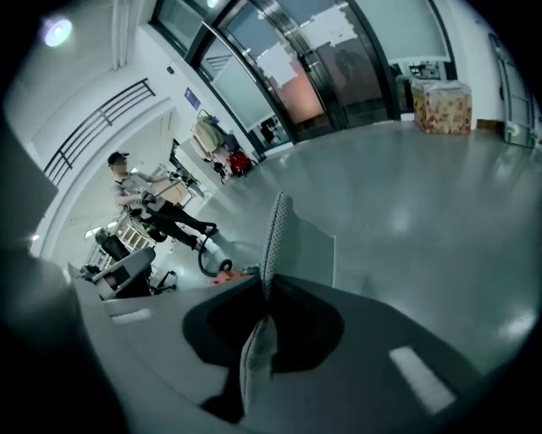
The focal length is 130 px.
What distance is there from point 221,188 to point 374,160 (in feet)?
9.577

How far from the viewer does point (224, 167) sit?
102.74 inches

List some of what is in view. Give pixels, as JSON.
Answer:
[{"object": "perforated panel", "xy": [272, 234]}, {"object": "cardboard box", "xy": [445, 106]}]

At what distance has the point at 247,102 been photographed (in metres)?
1.795

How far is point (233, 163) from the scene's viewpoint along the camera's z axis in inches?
92.56

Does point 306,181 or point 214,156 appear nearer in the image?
point 306,181

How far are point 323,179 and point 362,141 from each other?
2.312 feet

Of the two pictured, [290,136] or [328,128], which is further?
[290,136]

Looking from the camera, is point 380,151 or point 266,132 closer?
point 380,151

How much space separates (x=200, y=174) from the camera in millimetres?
3262

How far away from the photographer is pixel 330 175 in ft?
3.462

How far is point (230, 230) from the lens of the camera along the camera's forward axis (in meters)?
1.413

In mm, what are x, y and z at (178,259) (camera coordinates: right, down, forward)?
(-1469, 751, 1723)

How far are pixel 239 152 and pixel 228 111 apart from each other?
33.25 inches

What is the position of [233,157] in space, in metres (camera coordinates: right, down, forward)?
(-0.709, -1.062, 2.292)

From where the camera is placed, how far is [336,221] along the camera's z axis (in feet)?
2.464

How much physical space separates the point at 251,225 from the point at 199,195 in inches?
170.50

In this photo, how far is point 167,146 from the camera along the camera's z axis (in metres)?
3.917
